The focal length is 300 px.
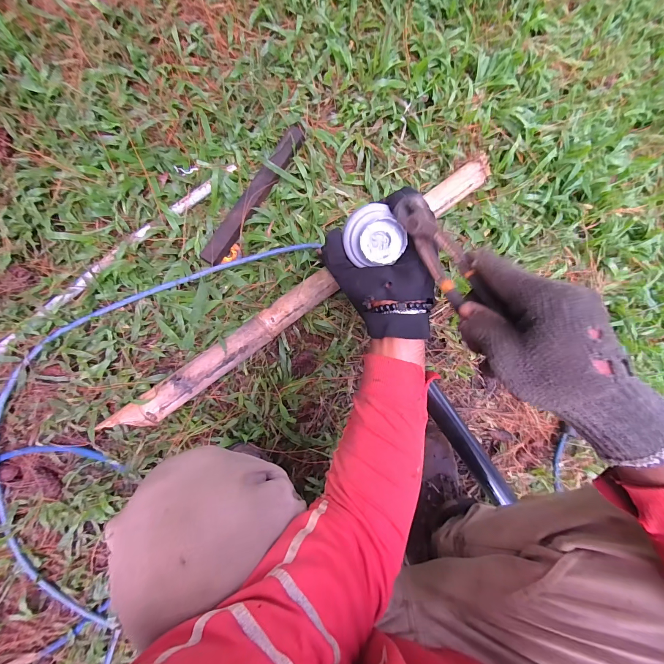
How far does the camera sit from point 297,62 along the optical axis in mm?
649

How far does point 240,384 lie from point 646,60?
52.48 inches

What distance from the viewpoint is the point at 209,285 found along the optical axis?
0.564m

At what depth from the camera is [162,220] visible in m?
0.582

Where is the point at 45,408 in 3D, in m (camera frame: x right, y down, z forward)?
(-0.526, 0.141, 0.560)

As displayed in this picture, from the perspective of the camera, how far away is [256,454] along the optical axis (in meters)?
0.567

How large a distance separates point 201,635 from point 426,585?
31.5cm

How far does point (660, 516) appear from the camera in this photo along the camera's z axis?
0.203 meters

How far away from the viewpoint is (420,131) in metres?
0.663

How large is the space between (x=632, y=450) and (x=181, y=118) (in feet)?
2.648

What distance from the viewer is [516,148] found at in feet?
2.204

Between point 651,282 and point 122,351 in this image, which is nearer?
point 122,351

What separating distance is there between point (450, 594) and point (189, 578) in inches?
12.92

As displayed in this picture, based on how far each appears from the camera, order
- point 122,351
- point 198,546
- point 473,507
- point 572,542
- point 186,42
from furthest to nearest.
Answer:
point 186,42, point 122,351, point 473,507, point 572,542, point 198,546

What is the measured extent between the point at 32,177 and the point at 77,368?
35.1 cm

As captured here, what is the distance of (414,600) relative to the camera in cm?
37.3

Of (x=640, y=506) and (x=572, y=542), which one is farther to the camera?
(x=572, y=542)

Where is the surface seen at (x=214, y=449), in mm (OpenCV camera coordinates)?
(-105, 105, 273)

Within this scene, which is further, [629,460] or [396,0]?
[396,0]

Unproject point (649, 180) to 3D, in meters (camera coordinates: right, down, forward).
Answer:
(0.791, -0.377, 0.758)

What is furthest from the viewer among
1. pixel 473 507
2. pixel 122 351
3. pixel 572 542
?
pixel 122 351

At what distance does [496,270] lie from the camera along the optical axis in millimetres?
248

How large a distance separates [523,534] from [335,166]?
689mm
